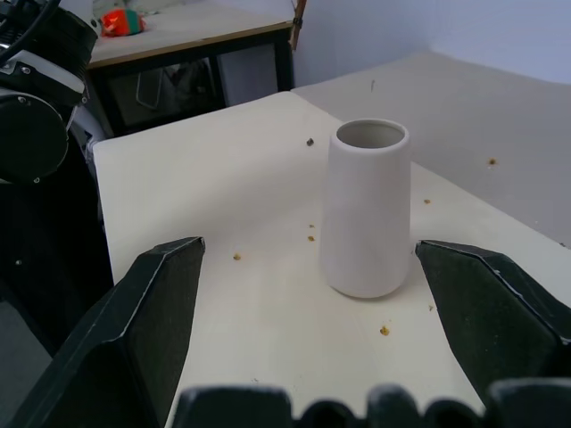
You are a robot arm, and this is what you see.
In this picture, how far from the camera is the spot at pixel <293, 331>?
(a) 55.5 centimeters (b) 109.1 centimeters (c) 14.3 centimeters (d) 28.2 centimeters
d
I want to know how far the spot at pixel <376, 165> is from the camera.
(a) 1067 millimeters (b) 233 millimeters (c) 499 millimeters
b
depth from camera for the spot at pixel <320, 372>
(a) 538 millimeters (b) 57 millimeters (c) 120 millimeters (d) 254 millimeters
d
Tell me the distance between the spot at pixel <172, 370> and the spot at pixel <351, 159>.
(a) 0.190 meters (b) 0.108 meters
a
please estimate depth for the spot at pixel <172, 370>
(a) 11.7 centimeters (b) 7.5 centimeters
b
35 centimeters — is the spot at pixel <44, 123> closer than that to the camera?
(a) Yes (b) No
a
